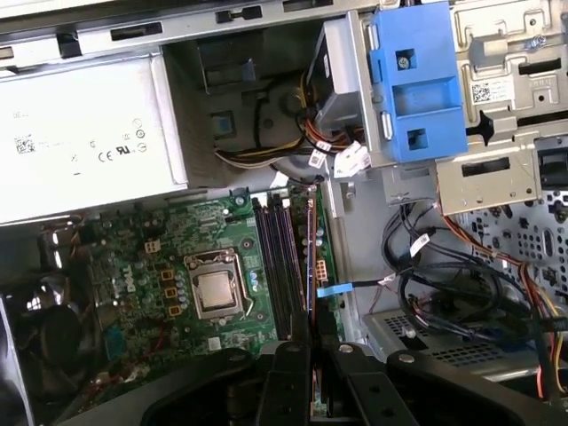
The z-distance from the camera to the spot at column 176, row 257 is 0.35 m.
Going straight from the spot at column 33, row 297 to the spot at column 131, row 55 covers 0.17 m.
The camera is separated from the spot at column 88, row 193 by 0.20 m.
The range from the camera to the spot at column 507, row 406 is 0.08 m.
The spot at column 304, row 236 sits 0.34 m from the camera.
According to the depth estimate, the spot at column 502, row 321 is 0.29 m from the camera.
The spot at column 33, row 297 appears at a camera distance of 0.23 m.
